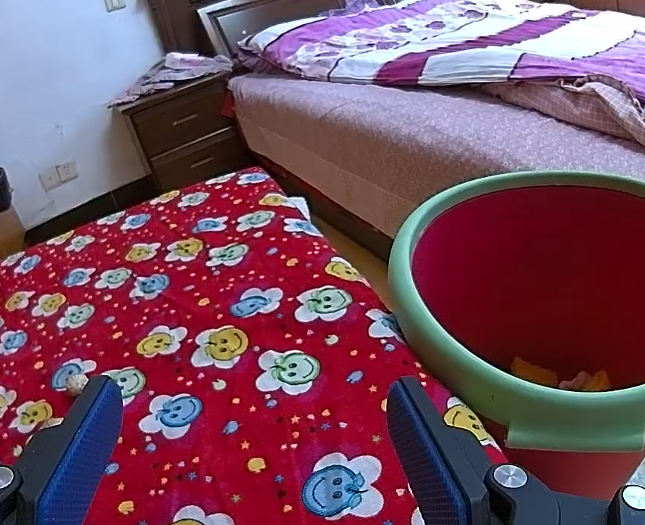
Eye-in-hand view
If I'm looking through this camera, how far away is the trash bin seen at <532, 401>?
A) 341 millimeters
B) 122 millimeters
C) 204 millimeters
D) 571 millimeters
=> C
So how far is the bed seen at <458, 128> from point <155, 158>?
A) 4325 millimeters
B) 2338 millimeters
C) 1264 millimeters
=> C
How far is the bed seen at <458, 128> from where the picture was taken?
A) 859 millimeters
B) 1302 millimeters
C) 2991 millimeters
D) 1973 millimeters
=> A
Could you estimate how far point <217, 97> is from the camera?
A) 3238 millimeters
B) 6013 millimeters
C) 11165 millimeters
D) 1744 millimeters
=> D
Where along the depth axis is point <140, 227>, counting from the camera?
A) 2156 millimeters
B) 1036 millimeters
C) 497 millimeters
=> C
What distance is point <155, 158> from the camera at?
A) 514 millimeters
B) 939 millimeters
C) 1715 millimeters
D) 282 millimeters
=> C
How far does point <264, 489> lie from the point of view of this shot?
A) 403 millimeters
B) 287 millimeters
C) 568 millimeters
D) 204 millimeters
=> D
